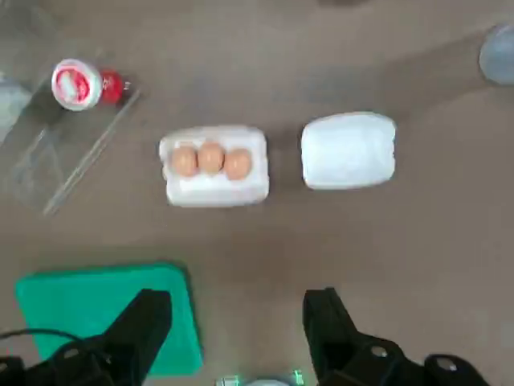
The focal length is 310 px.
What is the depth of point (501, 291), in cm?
60.8
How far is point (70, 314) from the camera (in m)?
0.634
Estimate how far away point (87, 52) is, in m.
0.478
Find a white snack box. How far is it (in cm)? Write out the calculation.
Pixel: (201, 190)
Edge pixels: (162, 170), (267, 163)
Span in the image = √((267 − 162)² + (170 − 163)²) = 105 px
Actual span ≈ 17.5 cm
Distance from the camera = focal length × actual span / span in the image = 310 × 17.5 / 105 = 51.7 cm
